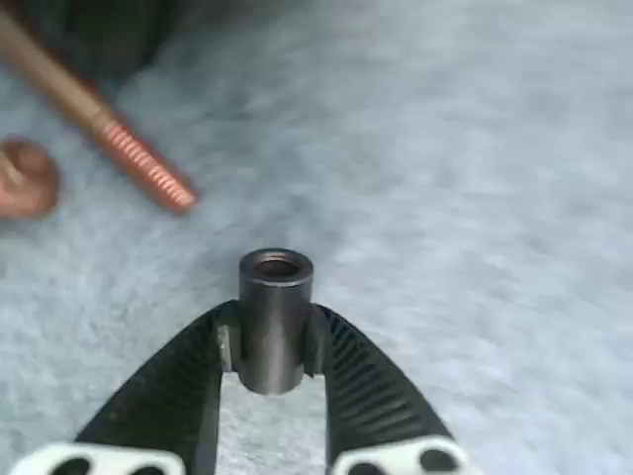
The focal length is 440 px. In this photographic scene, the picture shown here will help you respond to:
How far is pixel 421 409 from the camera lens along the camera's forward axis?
0.087m

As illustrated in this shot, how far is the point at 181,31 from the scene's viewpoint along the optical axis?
0.326ft

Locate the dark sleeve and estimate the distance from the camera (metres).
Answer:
[275, 291], 0.105 metres

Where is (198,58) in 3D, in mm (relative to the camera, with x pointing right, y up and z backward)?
(-28, 41, -102)

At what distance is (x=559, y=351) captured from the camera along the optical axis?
0.135 m

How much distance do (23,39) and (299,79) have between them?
6.0 cm

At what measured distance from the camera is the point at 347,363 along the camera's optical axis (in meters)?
0.101

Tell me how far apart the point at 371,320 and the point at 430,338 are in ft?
0.063

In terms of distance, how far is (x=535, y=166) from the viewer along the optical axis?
112 mm

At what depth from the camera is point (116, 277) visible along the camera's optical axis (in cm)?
12.7

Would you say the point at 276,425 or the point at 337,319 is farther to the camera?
the point at 276,425

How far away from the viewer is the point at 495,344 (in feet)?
0.441

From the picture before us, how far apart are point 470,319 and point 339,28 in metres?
0.086

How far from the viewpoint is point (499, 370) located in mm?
138

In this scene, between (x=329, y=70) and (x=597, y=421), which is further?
(x=597, y=421)

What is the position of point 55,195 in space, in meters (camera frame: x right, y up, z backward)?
(-0.066, 0.010, -0.110)

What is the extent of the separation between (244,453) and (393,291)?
79 mm
